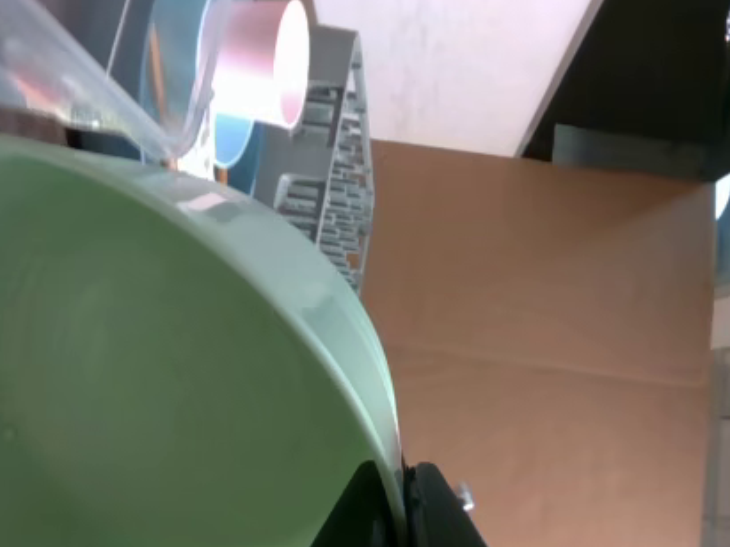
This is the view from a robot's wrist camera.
Is it the case that the spot at pixel column 665, row 489 lies farther from the camera than the spot at pixel column 84, row 201?
1. No
2. Yes
2.
Is it the case that the spot at pixel column 626, row 272 lies farther from the camera than the spot at pixel column 295, row 93?
1. No
2. Yes
2.
What's the distance between the spot at pixel column 693, row 533 and the spot at pixel column 295, row 93?
1. 1618 millimeters
2. 1066 millimeters
3. 702 millimeters
4. 462 millimeters
2.
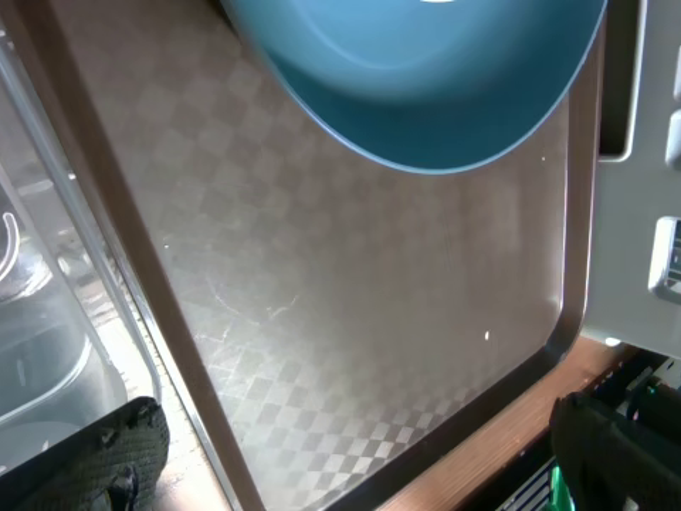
Is it the case that the spot at pixel column 376, row 435 lies farther from the camera than the spot at pixel column 206, row 247?
1. No
2. Yes
2.
Is it the case that the spot at pixel column 31, row 481 lies farther from the camera than the spot at pixel column 373, row 345?
1. No
2. Yes
1.
What's the distance between the spot at pixel column 31, row 481 and the spot at pixel column 206, row 247?
1. 94 millimeters
2. 206 millimeters
3. 139 millimeters
3.
